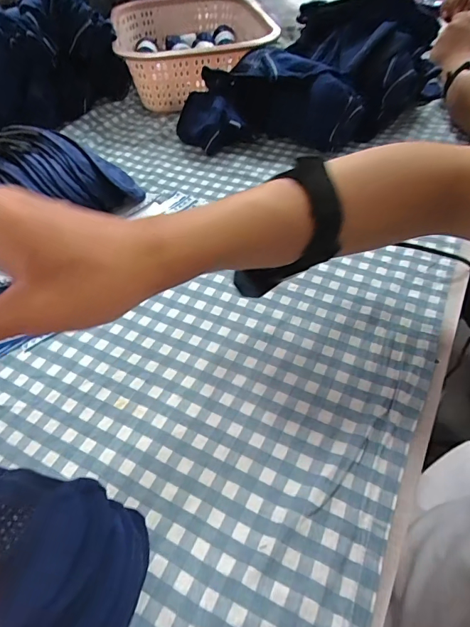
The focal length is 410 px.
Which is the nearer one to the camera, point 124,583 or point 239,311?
point 124,583

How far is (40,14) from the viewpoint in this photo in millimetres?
568

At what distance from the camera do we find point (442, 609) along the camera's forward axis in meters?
0.382

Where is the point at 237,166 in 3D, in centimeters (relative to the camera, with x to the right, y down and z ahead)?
(0.3, -21.0, 58.1)

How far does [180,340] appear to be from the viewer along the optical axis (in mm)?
382

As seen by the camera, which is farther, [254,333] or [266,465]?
[254,333]

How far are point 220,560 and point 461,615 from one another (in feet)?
0.810

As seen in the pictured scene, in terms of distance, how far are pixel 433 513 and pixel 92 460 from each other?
1.201 feet

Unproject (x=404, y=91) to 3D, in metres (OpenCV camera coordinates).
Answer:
(0.250, -0.327, 0.603)

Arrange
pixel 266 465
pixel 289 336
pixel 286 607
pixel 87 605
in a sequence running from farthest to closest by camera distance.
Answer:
1. pixel 289 336
2. pixel 266 465
3. pixel 286 607
4. pixel 87 605

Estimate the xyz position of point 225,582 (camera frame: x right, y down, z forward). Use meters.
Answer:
(-0.006, 0.162, 0.257)

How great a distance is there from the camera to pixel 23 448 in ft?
1.039

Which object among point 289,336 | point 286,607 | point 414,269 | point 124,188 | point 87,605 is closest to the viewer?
point 87,605

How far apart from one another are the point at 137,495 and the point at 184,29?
37.27 inches

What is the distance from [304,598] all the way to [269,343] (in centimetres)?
18.7

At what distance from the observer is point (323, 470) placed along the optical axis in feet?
0.986

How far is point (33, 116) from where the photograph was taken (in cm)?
63.8

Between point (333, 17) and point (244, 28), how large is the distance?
0.200 meters

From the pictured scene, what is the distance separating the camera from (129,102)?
732 mm

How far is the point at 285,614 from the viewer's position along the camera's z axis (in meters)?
0.247

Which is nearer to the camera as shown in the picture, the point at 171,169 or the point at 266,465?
the point at 266,465

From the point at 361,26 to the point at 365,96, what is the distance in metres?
0.170

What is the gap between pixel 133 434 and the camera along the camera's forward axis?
32.2 cm
